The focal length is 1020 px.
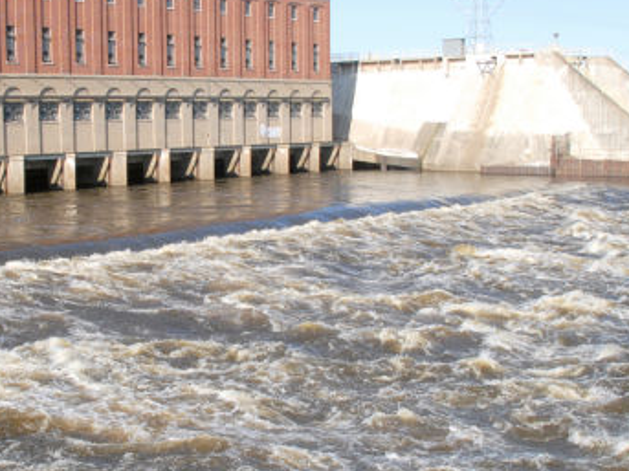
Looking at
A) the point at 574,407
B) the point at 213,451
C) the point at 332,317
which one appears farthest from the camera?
the point at 332,317

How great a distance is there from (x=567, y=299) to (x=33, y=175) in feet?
110

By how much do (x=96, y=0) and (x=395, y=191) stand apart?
18601 mm

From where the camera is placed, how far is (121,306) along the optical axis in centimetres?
2292

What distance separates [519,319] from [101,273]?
10541 millimetres

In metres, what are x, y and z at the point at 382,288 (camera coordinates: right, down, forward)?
(1.74, 1.39, 27.10)

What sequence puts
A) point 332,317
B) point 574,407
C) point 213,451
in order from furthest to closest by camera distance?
point 332,317 > point 574,407 > point 213,451

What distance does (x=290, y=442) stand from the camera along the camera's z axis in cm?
1426

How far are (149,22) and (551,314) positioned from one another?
37432mm

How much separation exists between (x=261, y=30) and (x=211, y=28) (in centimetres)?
471

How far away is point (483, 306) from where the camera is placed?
24483 mm

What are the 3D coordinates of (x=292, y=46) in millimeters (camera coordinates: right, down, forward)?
(-1502, -12351, 67057)

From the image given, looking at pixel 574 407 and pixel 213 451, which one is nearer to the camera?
pixel 213 451

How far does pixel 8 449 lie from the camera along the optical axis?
1321 cm

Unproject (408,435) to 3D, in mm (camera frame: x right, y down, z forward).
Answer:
(1321, 2872, 14883)

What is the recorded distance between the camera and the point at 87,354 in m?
18.3

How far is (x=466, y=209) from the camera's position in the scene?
152 feet

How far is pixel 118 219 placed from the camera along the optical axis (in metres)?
38.5

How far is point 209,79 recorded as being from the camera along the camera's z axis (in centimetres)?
5991

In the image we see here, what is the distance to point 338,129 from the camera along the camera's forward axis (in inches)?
3097

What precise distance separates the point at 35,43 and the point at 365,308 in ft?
102

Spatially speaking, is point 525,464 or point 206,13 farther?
point 206,13

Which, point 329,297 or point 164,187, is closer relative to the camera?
point 329,297
